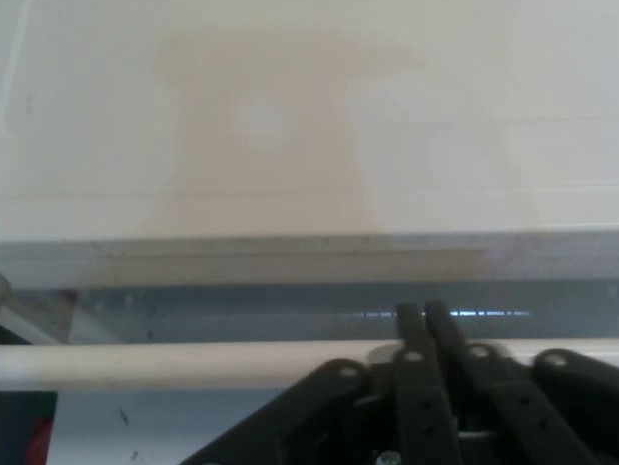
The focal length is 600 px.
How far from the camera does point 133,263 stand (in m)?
0.27

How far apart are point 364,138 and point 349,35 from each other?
0.191 feet

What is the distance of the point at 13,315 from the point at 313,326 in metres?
0.28

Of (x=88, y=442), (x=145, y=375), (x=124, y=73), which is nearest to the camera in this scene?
(x=145, y=375)

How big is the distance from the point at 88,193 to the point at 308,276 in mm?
102

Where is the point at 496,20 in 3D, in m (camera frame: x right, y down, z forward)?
(0.088, -0.100, 0.287)

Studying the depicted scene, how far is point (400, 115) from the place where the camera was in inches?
10.53

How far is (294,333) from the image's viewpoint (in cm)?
53.7

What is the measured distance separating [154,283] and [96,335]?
0.14 metres

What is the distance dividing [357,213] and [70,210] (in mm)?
121

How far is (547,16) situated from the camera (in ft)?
0.94

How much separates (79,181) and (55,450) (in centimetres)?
34.0

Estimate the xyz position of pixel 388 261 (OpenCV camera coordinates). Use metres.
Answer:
(0.035, 0.013, 0.263)

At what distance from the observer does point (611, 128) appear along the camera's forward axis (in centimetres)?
25.9

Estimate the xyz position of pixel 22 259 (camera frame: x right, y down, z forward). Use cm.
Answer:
(-12.4, 1.2, 26.5)

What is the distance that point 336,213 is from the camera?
25.0 centimetres

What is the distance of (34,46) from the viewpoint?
297 mm

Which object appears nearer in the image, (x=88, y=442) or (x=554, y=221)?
(x=554, y=221)

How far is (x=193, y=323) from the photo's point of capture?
1.774ft

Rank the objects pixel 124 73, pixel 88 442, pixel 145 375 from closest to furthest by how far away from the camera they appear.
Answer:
pixel 145 375 → pixel 124 73 → pixel 88 442

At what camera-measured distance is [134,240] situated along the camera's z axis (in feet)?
0.82

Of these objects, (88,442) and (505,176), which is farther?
(88,442)
